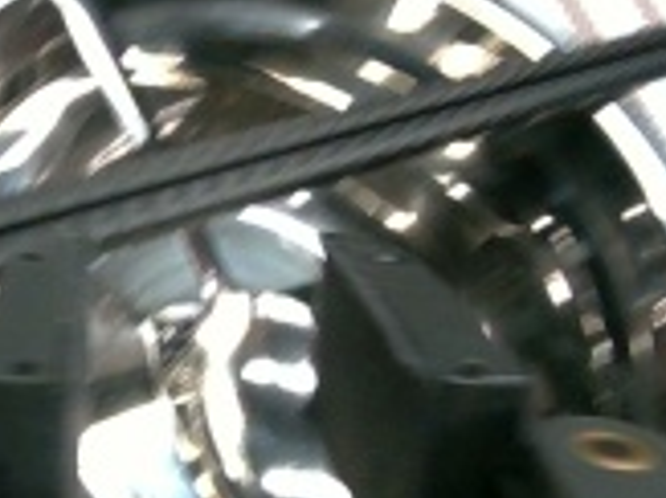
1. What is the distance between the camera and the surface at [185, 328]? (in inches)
6.3 in
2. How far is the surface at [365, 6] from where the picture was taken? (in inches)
6.4 in
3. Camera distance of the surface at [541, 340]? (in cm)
16.6 cm
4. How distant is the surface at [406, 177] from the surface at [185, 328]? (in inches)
2.0 in
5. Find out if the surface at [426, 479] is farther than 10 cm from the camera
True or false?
false
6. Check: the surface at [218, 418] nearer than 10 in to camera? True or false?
true
